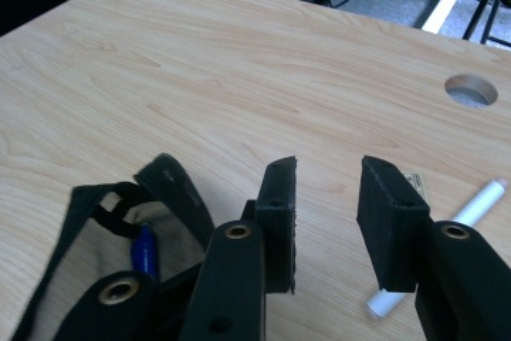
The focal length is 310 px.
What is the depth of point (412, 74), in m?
0.324
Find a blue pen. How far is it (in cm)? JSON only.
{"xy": [144, 257], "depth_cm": 21.0}
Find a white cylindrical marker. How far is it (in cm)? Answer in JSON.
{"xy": [480, 203], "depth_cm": 22.2}
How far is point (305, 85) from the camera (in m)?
0.320
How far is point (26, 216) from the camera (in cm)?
24.3
